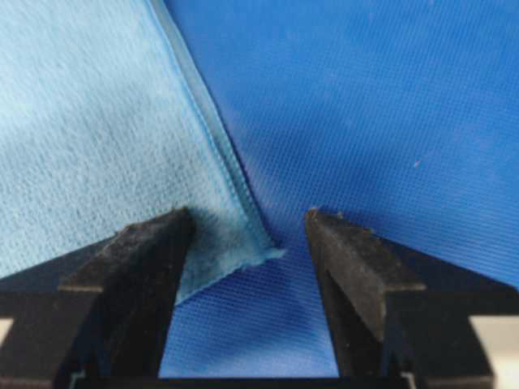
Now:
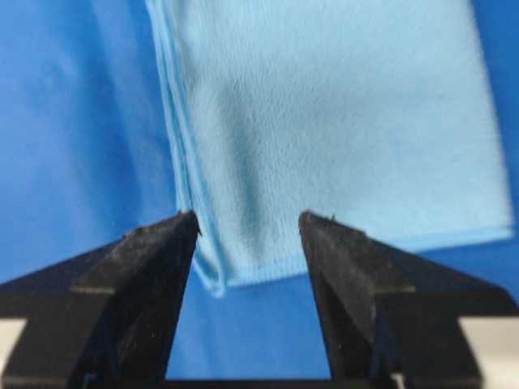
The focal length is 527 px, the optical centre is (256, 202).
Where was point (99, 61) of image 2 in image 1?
out of view
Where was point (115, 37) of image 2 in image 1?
out of view
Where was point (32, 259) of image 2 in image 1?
out of view
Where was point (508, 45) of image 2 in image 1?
out of view
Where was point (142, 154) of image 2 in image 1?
out of view
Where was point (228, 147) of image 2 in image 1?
out of view
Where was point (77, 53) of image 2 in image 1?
out of view
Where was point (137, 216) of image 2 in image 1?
out of view
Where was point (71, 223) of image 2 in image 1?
out of view
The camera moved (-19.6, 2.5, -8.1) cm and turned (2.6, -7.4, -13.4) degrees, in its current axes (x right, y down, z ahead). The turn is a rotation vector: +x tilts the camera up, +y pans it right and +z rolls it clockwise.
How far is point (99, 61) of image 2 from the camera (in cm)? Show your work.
In image 1: out of view, so can't triangulate
Estimated depth ≈ 24.6 cm
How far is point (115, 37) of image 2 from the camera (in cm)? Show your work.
In image 1: out of view, so can't triangulate
Estimated depth ≈ 24.7 cm
